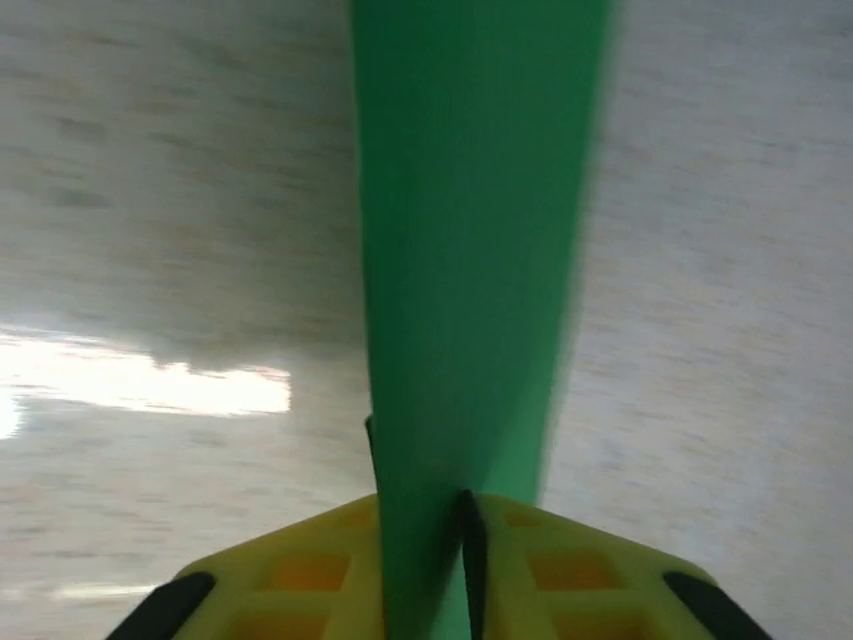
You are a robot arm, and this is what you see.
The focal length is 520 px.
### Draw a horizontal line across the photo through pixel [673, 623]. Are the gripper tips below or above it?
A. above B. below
A

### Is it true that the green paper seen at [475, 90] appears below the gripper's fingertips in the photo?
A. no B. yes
A

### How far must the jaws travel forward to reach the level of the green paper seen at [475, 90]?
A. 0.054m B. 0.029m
A

